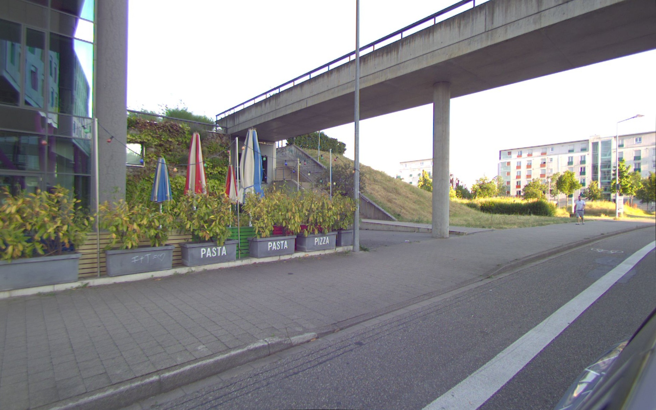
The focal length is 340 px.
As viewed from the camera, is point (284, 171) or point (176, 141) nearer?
point (176, 141)

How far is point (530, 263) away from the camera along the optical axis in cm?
793

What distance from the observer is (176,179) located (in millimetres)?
19099

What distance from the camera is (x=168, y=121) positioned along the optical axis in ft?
62.4

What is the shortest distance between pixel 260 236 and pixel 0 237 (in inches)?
167

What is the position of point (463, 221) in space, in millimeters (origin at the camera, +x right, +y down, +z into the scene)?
(8011, 1129, 19453)

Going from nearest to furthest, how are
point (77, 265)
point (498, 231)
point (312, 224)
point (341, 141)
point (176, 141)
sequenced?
point (77, 265)
point (312, 224)
point (498, 231)
point (176, 141)
point (341, 141)

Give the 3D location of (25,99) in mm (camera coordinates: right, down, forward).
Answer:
(-9946, -3251, 11313)

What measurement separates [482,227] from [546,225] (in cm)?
486

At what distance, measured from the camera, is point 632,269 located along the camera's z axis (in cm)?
740

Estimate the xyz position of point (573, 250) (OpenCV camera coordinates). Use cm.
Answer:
(728, 140, 988)

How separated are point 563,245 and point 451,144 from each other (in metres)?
4.72

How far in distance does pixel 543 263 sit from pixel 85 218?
941cm

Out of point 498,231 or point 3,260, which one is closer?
point 3,260

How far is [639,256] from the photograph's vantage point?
29.6 feet

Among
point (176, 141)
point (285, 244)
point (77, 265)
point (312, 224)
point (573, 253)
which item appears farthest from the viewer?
point (176, 141)

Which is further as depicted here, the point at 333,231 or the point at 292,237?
the point at 333,231

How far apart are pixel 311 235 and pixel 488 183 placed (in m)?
69.5

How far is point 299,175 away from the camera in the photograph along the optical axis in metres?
26.7

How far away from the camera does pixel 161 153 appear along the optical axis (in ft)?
61.8

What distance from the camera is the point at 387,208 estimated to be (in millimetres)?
21106

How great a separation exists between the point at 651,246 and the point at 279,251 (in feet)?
40.3

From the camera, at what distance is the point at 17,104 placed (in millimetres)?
11239
